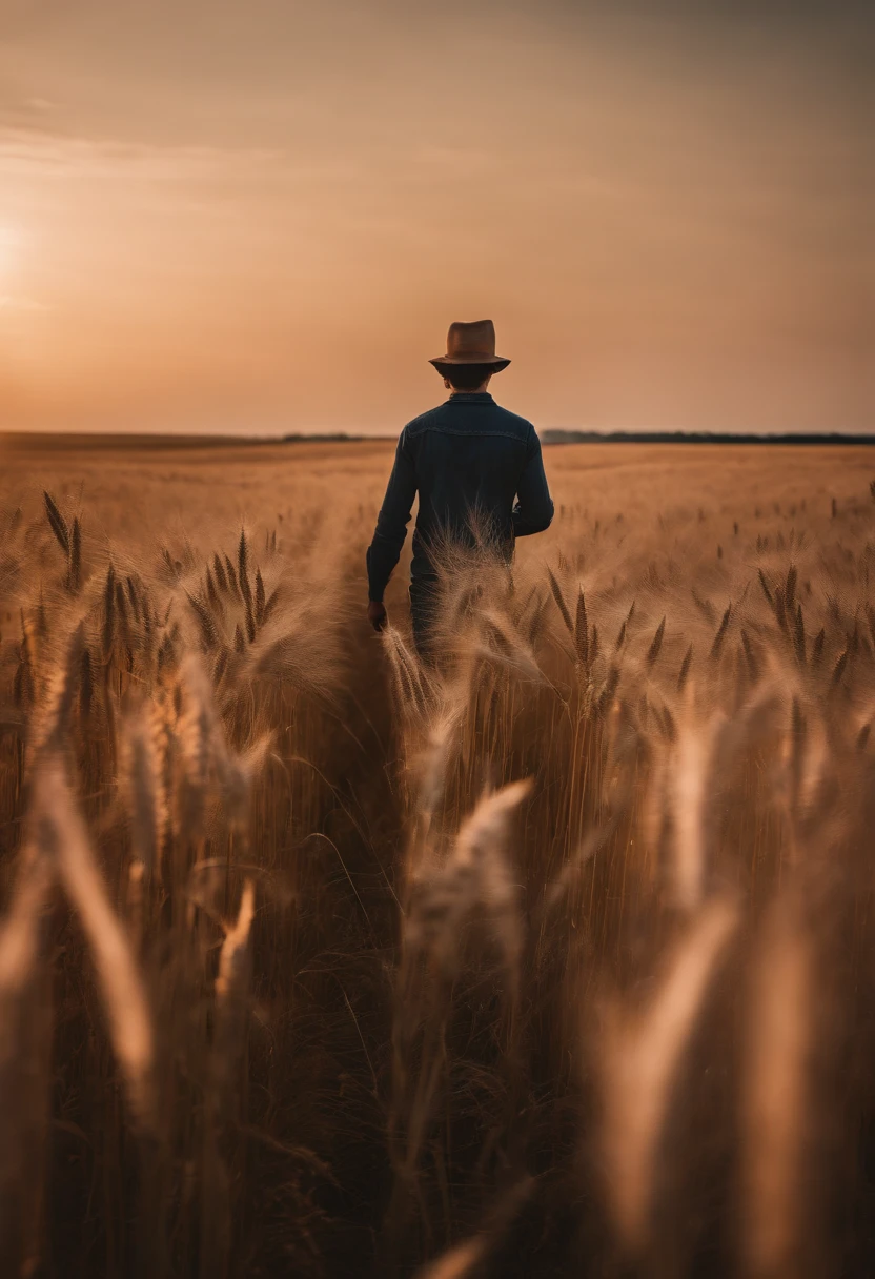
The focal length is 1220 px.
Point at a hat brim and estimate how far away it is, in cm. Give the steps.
Pixel: (471, 360)
Edge pixels: (429, 361), (509, 362)
Apparent size = √((509 - 429)² + (362 - 361)²) = 80 px
Actual size ≈ 27.3 cm
Distance = focal length · actual size / apparent size = 1220 · 27.3 / 80 = 416.3 cm
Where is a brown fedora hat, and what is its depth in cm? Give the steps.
Pixel: (471, 345)
Edge pixels: (430, 360), (509, 361)
Apparent size = √((509 - 430)² + (361 - 360)²) = 79 px
Actual size ≈ 27.1 cm
Distance = focal length · actual size / apparent size = 1220 · 27.1 / 79 = 418.5 cm
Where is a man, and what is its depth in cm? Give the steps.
Pixel: (456, 475)
Edge pixels: (415, 645), (492, 325)
Apparent size = √((492 - 415)² + (645 - 325)²) = 329 px
Actual size ≈ 112.9 cm
Distance = focal length · actual size / apparent size = 1220 · 112.9 / 329 = 418.7 cm
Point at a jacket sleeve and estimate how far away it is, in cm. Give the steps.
Pixel: (391, 520)
Edge pixels: (373, 599), (406, 428)
Apparent size = √((406 - 373)² + (599 - 428)²) = 174 px
Actual size ≈ 61.0 cm
Distance = focal length · actual size / apparent size = 1220 · 61.0 / 174 = 427.7 cm
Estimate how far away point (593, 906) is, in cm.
296.4
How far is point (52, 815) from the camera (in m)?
2.09
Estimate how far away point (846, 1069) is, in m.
2.57
